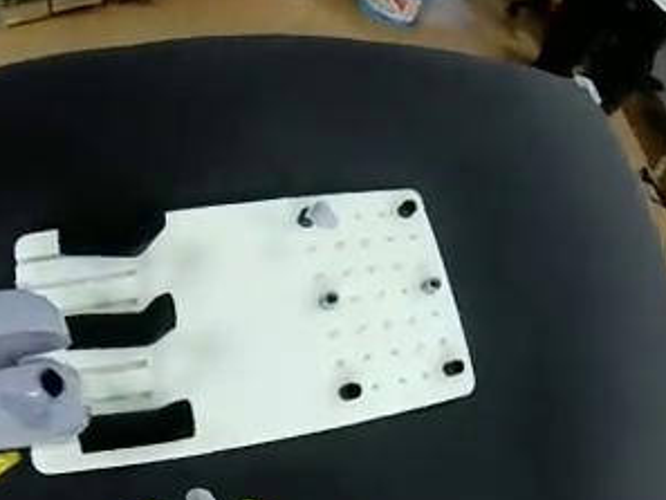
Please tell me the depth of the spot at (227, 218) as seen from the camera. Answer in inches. Looks like 12.3 in.
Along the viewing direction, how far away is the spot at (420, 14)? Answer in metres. The camera is 1.608 m from the spot at (420, 14).
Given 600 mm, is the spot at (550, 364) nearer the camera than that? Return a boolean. True
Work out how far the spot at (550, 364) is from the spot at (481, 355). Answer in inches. approx 2.9 in
